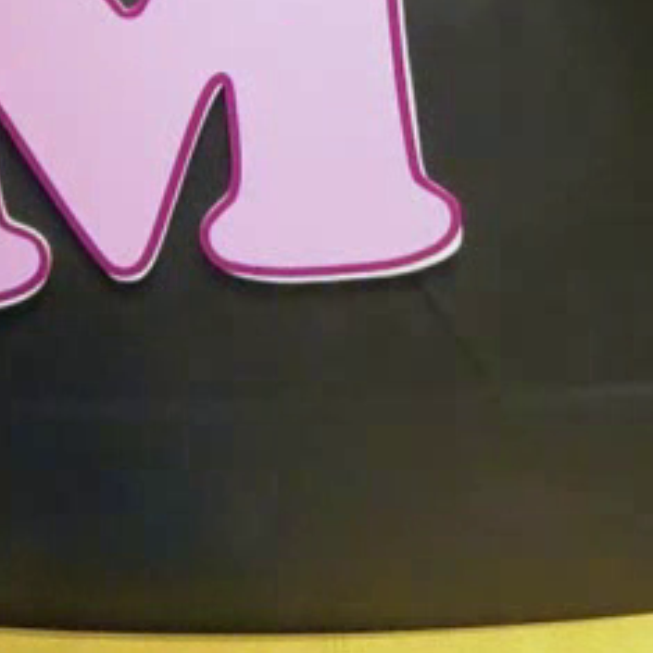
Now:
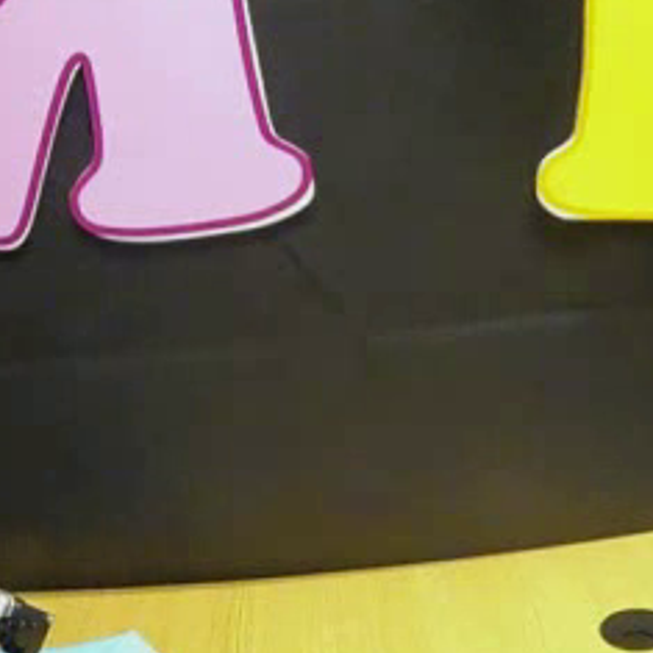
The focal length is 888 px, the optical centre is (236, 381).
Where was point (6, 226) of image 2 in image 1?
[129, 255]
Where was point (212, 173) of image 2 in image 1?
[355, 213]
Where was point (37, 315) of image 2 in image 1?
[154, 351]
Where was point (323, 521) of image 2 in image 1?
[431, 577]
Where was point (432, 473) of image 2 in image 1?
[548, 534]
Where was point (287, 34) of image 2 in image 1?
[442, 68]
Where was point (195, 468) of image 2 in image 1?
[306, 516]
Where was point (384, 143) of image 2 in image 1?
[537, 191]
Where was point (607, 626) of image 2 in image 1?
out of view
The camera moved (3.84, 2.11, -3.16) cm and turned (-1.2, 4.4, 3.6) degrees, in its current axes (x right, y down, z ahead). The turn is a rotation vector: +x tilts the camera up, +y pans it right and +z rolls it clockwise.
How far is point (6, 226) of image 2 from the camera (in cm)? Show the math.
Same point in image 1: (129, 255)
Lens distortion: too large to triangulate
Estimated depth: about 56.2 cm
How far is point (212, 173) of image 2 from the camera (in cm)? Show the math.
Same point in image 1: (355, 213)
Lens distortion: too large to triangulate
Estimated depth: about 54.6 cm
